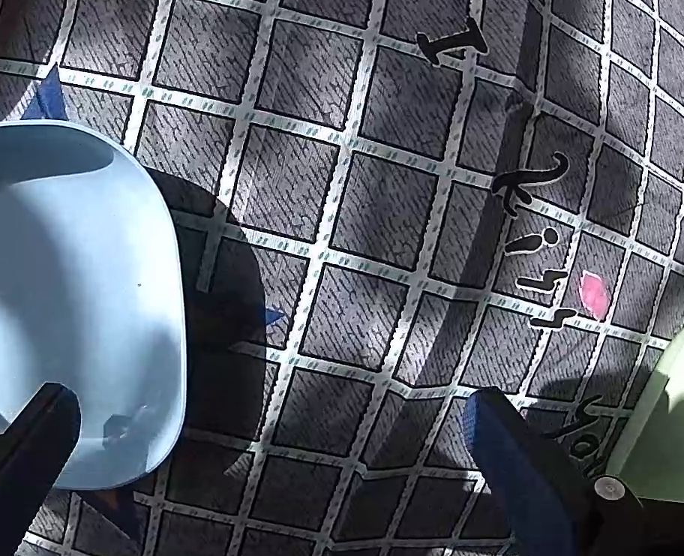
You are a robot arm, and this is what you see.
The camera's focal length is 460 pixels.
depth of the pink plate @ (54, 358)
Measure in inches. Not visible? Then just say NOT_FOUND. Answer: NOT_FOUND
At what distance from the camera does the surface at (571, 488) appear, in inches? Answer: 2.8
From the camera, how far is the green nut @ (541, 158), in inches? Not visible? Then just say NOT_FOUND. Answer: NOT_FOUND
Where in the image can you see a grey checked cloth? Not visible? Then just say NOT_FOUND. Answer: (337, 118)
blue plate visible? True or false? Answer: true
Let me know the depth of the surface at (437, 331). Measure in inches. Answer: 6.8
